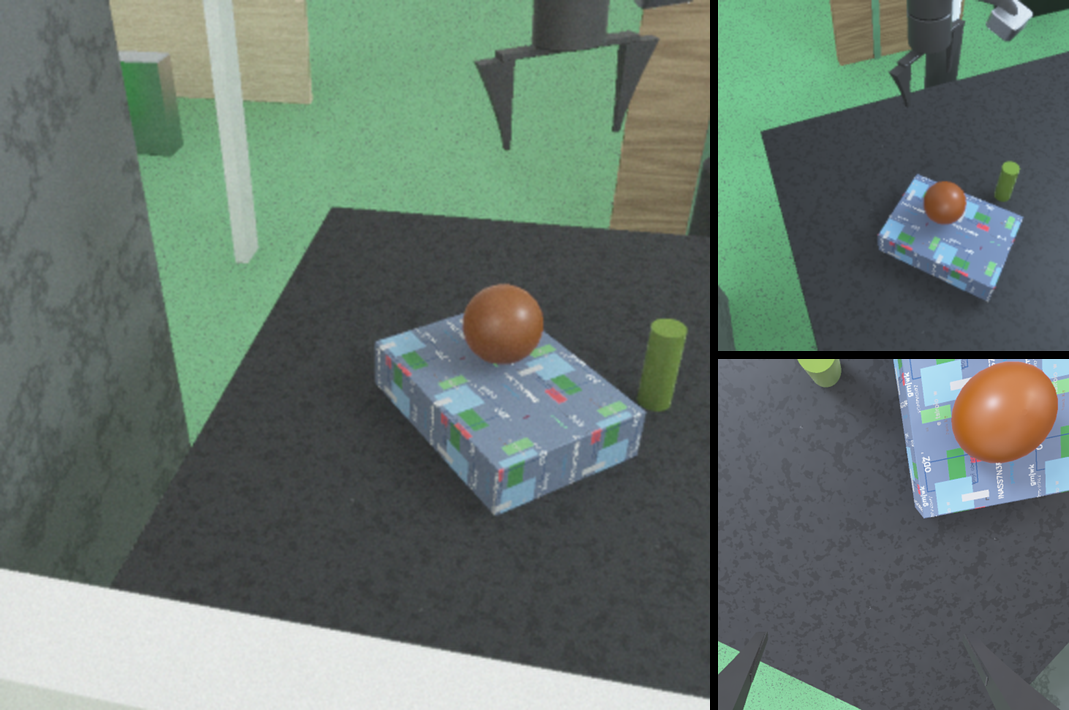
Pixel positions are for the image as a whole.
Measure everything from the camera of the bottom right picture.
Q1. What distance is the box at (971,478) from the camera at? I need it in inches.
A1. 11.4 inches.

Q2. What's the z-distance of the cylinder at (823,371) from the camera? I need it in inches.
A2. 8.8 inches.

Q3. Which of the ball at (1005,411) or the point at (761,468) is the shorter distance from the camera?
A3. The ball at (1005,411).

